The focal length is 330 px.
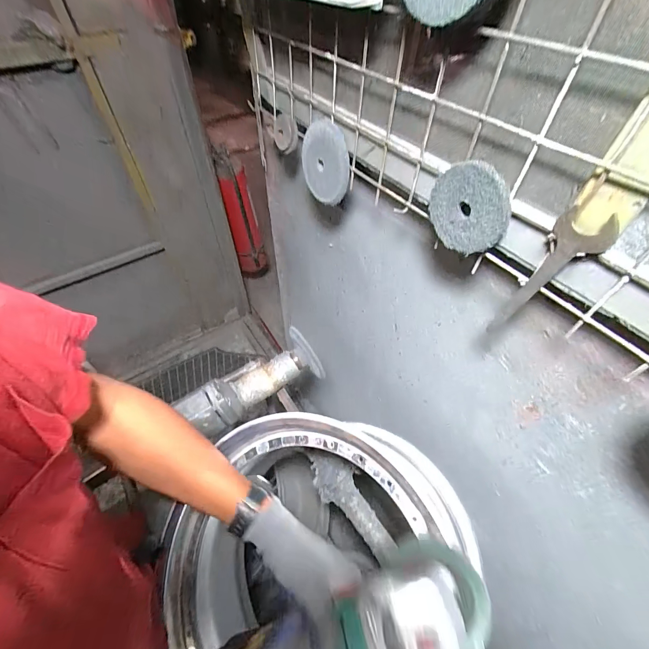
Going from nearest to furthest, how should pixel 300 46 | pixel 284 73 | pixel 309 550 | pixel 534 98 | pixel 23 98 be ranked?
pixel 534 98 < pixel 309 550 < pixel 300 46 < pixel 284 73 < pixel 23 98

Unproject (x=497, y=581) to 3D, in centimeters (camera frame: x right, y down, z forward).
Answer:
(36.5, 54.1, 69.0)

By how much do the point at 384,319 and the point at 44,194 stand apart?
3.392ft

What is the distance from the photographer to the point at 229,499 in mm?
353

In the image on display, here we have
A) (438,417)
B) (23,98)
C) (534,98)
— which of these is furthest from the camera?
(23,98)

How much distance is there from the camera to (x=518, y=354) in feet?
1.414

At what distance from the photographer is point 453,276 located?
46.2 cm

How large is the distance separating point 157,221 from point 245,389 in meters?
0.867

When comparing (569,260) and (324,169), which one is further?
(324,169)

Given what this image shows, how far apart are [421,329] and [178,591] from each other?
544mm

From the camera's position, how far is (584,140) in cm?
24.9

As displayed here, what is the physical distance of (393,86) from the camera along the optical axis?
35.3 centimetres

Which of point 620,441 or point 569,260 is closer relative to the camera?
point 569,260

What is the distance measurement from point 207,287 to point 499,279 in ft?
4.309

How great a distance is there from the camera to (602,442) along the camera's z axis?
38.7cm

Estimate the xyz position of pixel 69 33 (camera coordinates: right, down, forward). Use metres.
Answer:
(-0.606, -0.692, 0.779)

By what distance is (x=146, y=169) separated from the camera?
3.638ft

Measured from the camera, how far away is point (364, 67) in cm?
37.3

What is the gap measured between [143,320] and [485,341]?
1486mm

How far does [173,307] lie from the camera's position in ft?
4.949

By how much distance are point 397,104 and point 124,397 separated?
443 millimetres

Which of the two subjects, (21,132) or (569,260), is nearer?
(569,260)

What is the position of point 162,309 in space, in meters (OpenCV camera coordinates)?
(-0.744, -0.070, 1.503)
